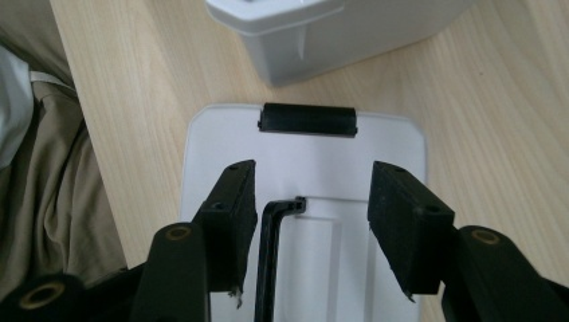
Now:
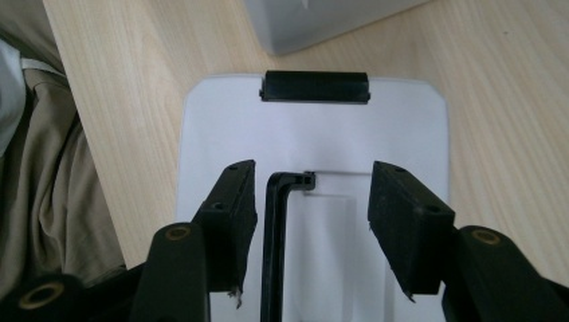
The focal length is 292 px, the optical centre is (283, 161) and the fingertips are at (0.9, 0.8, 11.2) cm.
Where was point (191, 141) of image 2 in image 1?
[194, 165]
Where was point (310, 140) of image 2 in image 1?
[303, 169]
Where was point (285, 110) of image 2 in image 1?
[280, 141]
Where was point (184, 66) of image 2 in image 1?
[188, 92]
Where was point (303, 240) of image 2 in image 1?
[293, 261]
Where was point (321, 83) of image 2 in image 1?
[314, 117]
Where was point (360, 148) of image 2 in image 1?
[348, 176]
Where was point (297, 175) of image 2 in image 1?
[289, 202]
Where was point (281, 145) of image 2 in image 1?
[275, 173]
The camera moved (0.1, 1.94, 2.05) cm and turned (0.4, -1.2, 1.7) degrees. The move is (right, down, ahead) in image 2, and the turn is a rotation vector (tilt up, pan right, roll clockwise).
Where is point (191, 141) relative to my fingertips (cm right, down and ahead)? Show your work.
Same point in image 1: (194, 165)
Lens distortion: small
With the camera's turn undone = (194, 165) rotated by (-0.4, 1.2, -1.7) degrees = (201, 170)
Shift in y = 170 - 141 = 29 px
Pixels from centre = 170 - 161 = 9 px
Depth = (focal length · move down - pixels from centre · move ahead) / shift = (292 · 1.94 - 9 · 2.05) / 29 = (566.48 - 18.45) / 29 = 548.03 / 29 = 18.9 cm
Right of the camera = (x - centre x) · depth / focal length = (191 - 283) · 18.9 / 292 = -6.0 cm
Down from the camera = (y - centre y) · depth / focal length = (141 - 161) · 18.9 / 292 = -1.3 cm
Offset = (right, down, depth) - fingertips = (-6.0, -1.3, 18.9) - (0.9, 0.8, 11.2) = (-6.9, -2.1, 7.7) cm
Is that point where the fingertips would close? no
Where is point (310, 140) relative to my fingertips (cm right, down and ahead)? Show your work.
Same point in image 1: (303, 169)
Lens distortion: small
With the camera's turn undone = (303, 169) rotated by (-0.4, 1.2, -1.7) degrees = (309, 170)
Shift in y = 170 - 140 = 30 px
Pixels from centre = 170 - 161 = 9 px
Depth = (focal length · move down - pixels from centre · move ahead) / shift = (292 · 1.94 - 9 · 2.05) / 30 = (566.48 - 18.45) / 30 = 548.03 / 30 = 18.3 cm
Right of the camera = (x - centre x) · depth / focal length = (310 - 283) · 18.3 / 292 = 1.7 cm
Down from the camera = (y - centre y) · depth / focal length = (140 - 161) · 18.3 / 292 = -1.3 cm
Offset = (right, down, depth) - fingertips = (1.7, -1.3, 18.3) - (0.9, 0.8, 11.2) = (0.8, -2.1, 7.1) cm
Is that point where the fingertips would close? no
